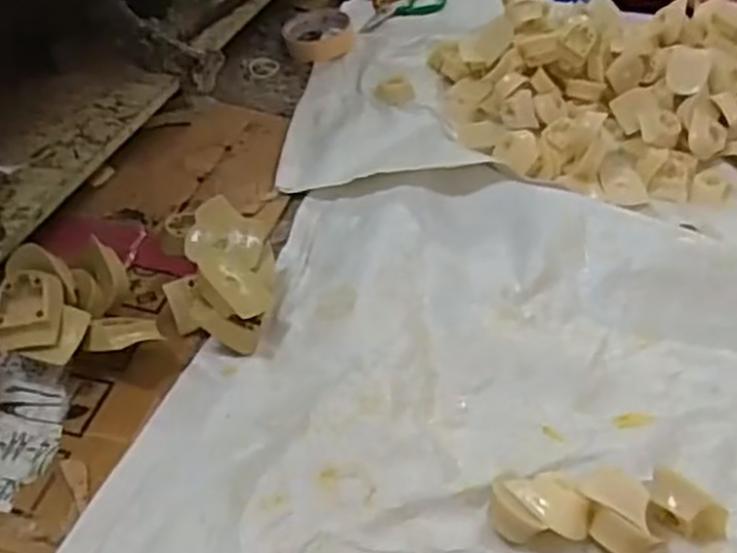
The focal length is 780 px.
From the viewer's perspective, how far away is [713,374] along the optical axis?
1.828 feet

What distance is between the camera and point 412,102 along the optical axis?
83.4 cm

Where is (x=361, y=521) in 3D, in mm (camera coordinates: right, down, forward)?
(-4, 143, 450)

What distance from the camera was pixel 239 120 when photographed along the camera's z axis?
0.793m

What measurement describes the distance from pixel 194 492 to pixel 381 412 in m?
0.124

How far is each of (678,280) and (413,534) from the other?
0.965 feet

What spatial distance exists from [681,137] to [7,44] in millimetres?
645

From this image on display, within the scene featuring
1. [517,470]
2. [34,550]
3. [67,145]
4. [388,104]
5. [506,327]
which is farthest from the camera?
[388,104]

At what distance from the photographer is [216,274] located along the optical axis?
52.6 cm

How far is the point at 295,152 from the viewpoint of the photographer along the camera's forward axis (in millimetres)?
746

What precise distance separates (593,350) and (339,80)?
0.457 m

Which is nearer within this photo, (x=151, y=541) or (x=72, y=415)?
(x=151, y=541)

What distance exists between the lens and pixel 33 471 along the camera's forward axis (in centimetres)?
46.7

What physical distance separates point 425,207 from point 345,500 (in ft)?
0.985

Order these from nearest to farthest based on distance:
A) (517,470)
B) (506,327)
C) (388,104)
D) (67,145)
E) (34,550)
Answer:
(34,550)
(517,470)
(506,327)
(67,145)
(388,104)

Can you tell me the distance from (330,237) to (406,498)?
0.252 m

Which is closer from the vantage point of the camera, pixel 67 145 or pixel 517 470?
pixel 517 470

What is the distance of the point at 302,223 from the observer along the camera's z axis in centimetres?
66.7

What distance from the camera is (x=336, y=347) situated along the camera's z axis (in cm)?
53.4

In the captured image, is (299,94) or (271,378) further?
(299,94)

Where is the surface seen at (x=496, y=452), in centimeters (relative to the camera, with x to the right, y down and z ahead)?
(8.1, 11.2, 49.1)

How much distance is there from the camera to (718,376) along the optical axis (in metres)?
0.556

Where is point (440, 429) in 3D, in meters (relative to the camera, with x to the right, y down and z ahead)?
(0.047, 0.099, 0.502)
